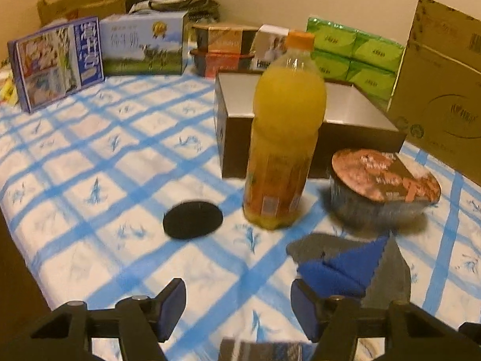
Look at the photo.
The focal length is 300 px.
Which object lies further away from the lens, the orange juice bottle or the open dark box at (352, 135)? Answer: Farther: the open dark box
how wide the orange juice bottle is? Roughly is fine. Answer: 83 mm wide.
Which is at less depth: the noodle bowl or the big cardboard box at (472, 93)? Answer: The noodle bowl is in front.
